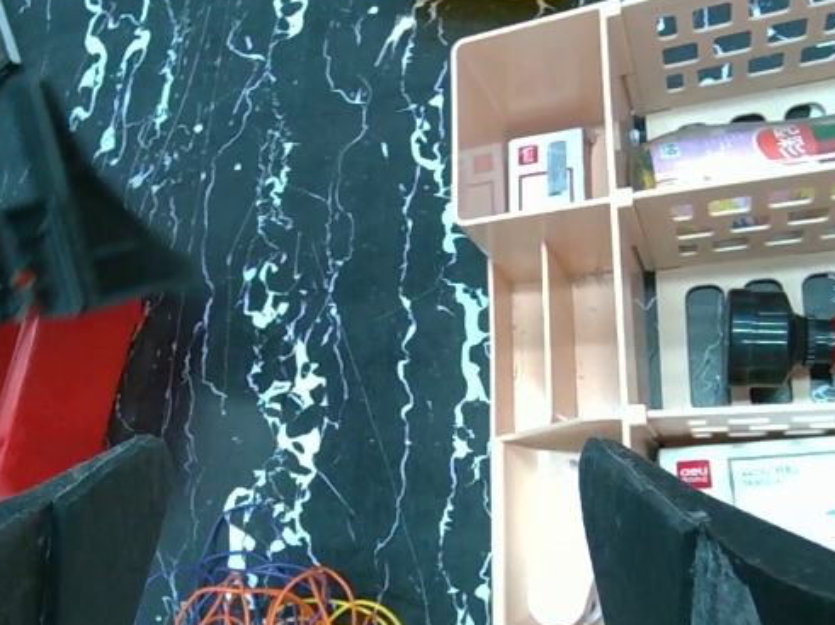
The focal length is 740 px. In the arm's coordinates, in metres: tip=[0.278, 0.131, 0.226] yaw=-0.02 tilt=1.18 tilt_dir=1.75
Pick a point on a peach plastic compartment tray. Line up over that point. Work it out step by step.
Peach plastic compartment tray: at (823, 28)
Spot straight below the gripper: (584, 512)
Error right in the image ≈ 0.118 m
Error up in the image ≈ 0.182 m
Image right, in the arm's axes = (cos(yaw), sin(yaw)) = (cos(-0.02), sin(-0.02)) = (1.000, -0.020)
Image up, in the arm's axes = (-sin(yaw), cos(yaw)) = (0.020, 1.000)
Move = error right × image right + error up × image up = 0.118 × (1.000, -0.020) + 0.182 × (0.020, 1.000) = (0.122, 0.180) m
Target = tip + move = (0.278, 0.131) + (0.122, 0.180) = (0.400, 0.311) m
Distance to move = √(0.122² + 0.180²) = 0.217 m
Lined up to begin with (within 0.02 m)? 0.217 ≥ 0.02, so no
